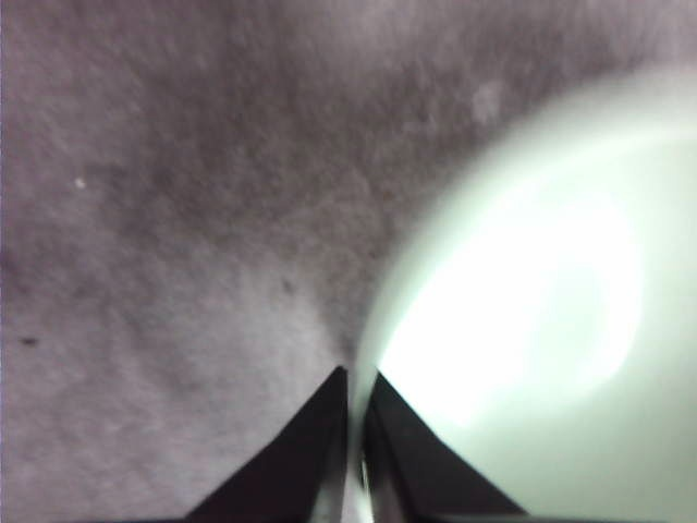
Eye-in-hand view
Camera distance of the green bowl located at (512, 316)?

I'd say 15 cm.

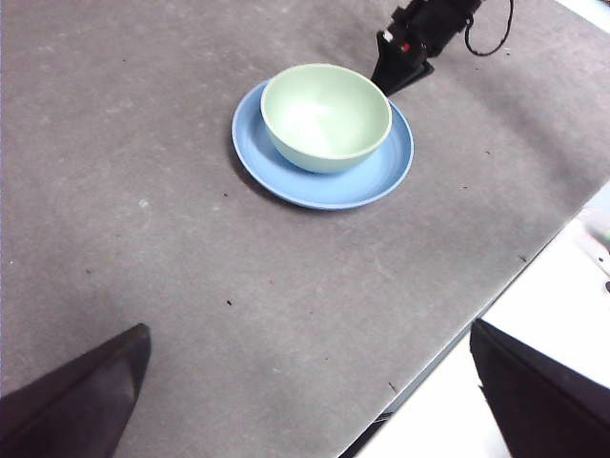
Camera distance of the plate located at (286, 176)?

I'd say 47 cm.

